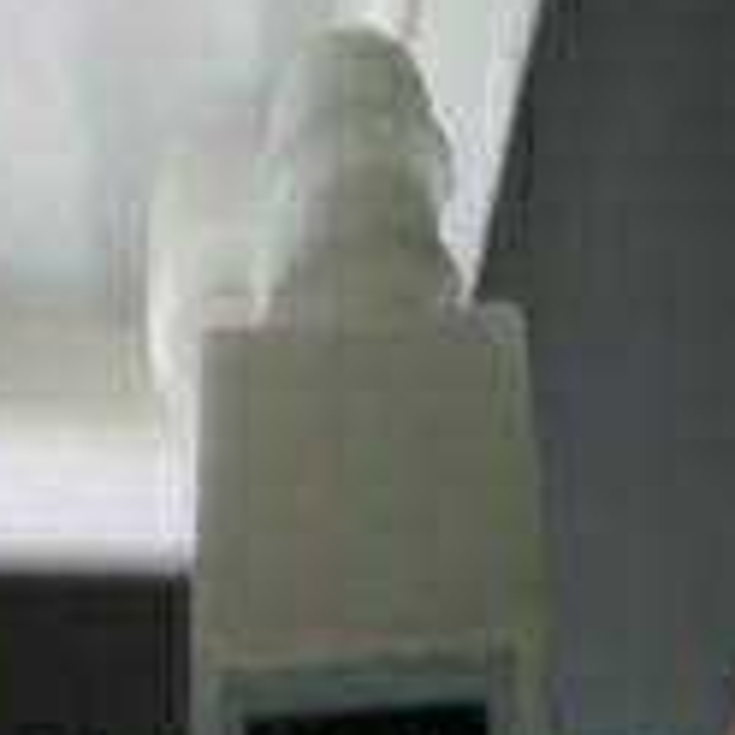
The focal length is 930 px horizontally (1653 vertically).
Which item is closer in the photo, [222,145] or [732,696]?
[222,145]

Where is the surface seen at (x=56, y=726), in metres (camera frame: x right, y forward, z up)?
(-0.092, 0.274, -0.060)

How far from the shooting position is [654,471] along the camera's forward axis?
10.32 inches

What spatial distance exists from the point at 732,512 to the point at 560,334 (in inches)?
2.88

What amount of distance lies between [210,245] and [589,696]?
16.5 centimetres

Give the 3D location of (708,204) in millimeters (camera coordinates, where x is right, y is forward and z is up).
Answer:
(80, 227, 22)

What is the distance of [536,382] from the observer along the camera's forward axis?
24.2cm

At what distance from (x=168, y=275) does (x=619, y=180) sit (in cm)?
10.4

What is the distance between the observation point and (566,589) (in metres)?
0.279

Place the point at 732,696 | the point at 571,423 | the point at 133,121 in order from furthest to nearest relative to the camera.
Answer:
1. the point at 732,696
2. the point at 571,423
3. the point at 133,121

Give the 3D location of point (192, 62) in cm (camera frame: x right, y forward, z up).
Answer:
(-3.6, 18.8, 3.5)

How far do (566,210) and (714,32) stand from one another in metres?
0.038

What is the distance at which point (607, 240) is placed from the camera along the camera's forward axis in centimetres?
22.7

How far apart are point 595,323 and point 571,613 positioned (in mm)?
67

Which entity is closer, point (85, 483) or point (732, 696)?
point (85, 483)

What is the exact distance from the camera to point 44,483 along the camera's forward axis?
22.3 centimetres

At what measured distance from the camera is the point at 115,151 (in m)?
0.193

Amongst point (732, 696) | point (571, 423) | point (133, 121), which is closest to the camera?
point (133, 121)

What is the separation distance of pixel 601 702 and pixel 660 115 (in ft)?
0.426

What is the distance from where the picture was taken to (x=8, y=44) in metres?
0.180

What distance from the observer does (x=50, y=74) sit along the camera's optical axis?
18.4 cm

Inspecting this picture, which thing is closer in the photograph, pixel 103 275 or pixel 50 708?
pixel 103 275

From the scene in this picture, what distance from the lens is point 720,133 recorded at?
22.0 cm
